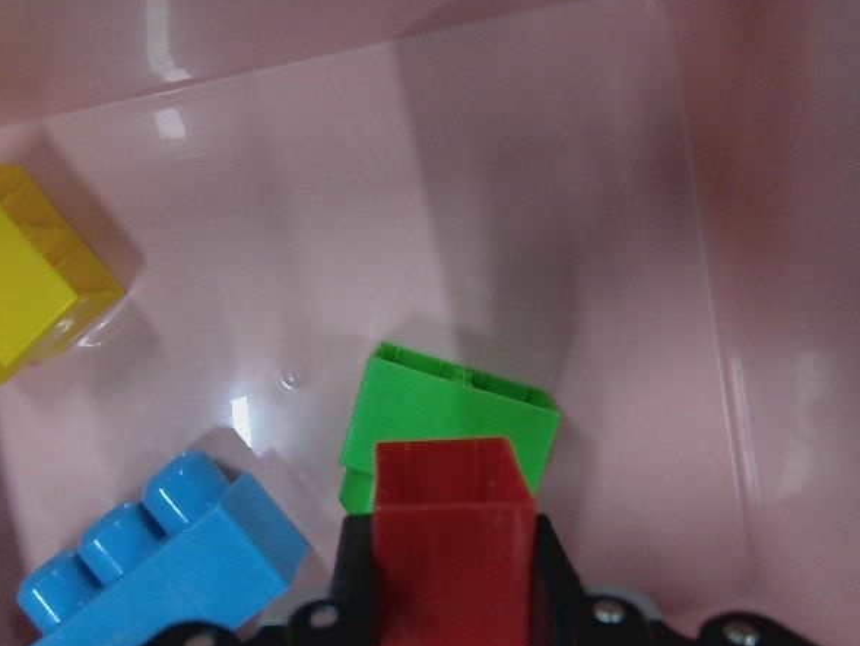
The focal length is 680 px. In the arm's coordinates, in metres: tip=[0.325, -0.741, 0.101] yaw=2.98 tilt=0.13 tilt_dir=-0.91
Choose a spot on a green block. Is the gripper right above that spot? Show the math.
Green block: at (416, 398)
Spot straight below the gripper: (445, 555)
Gap right in the picture ≈ -0.010 m
Gap up in the picture ≈ 0.028 m
Picture right, in the arm's axes = (cos(yaw), sin(yaw)) = (cos(2.98), sin(2.98)) = (-0.987, 0.161)
Picture up, in the arm's axes = (-sin(yaw), cos(yaw)) = (-0.161, -0.987)
Move = gap right · picture right + gap up · picture up = -0.010 · (-0.987, 0.161) + 0.028 · (-0.161, -0.987) = (0.005, -0.029) m
New position = tip + move = (0.325, -0.741) + (0.005, -0.029) = (0.330, -0.770) m
Length of the move = √(0.005² + (-0.029)²) = 0.029 m
Lined up (within 0.02 m)? 0.029 ≥ 0.02, so no
